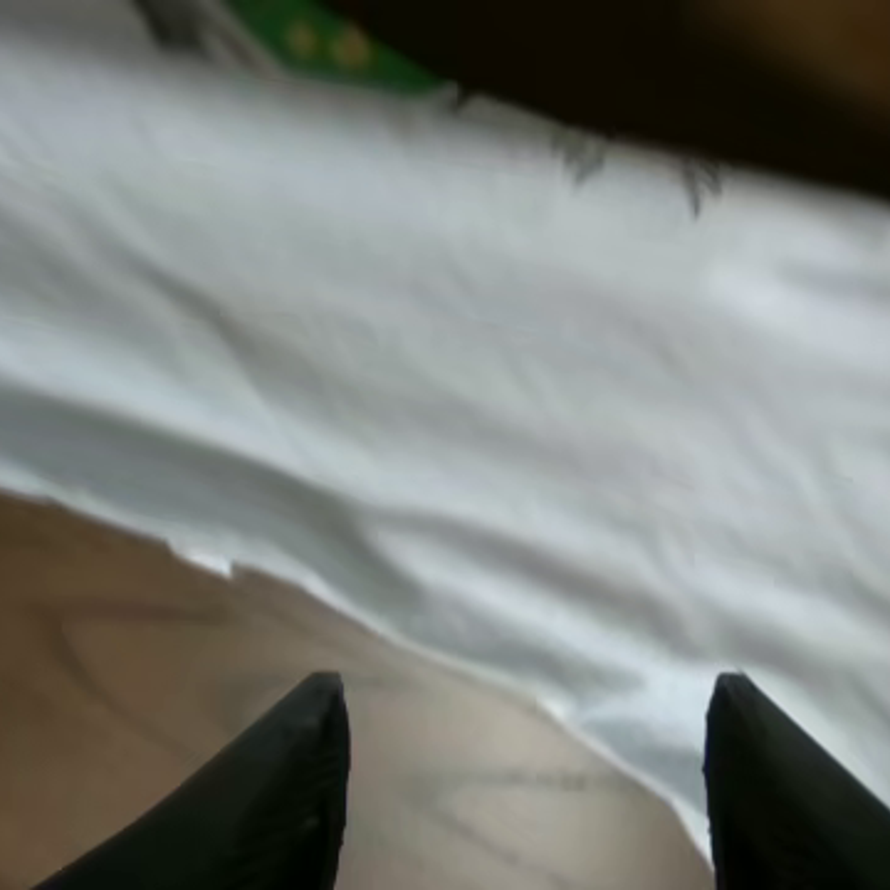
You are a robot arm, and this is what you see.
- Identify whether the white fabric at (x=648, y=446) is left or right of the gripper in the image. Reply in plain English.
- Horizontally, the white fabric at (x=648, y=446) is offset from the gripper to the right.
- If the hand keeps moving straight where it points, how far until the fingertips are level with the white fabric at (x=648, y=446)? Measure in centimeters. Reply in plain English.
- To be level with the white fabric at (x=648, y=446), the gripper must still advance 19.2 cm.
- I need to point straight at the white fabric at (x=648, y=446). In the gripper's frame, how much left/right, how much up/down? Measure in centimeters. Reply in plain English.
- The sideways and vertical offset from the gripper's axis to the white fabric at (x=648, y=446) is 4.2 cm right and 5.1 cm down.
